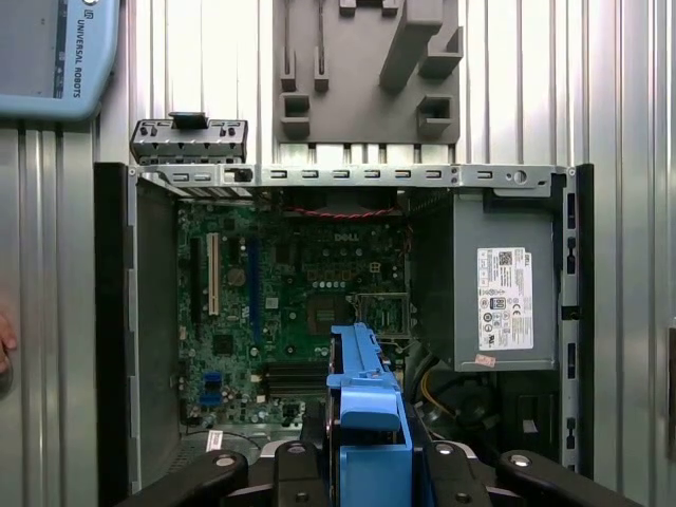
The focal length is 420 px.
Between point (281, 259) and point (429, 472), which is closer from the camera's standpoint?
point (429, 472)

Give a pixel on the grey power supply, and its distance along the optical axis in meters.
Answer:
(503, 297), 0.316 meters

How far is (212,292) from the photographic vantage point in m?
0.431

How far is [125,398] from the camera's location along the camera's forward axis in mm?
291

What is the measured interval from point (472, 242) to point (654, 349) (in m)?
0.344

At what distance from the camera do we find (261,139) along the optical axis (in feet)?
1.531

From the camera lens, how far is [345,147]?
1.548ft

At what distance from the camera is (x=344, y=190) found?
1.009ft

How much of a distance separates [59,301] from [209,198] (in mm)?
208

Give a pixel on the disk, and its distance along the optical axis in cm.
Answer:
(363,408), 11.6 cm

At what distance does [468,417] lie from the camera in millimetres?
460

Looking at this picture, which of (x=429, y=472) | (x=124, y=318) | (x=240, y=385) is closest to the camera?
(x=429, y=472)

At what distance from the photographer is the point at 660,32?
488 millimetres

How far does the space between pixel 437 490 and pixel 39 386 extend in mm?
516

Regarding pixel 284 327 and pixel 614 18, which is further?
pixel 614 18

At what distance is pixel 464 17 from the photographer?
1.565ft

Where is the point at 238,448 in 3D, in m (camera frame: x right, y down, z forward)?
(-0.107, 0.203, 0.445)

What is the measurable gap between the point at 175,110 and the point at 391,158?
0.809 ft

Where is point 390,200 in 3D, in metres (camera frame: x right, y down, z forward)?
(0.039, -0.045, 0.317)
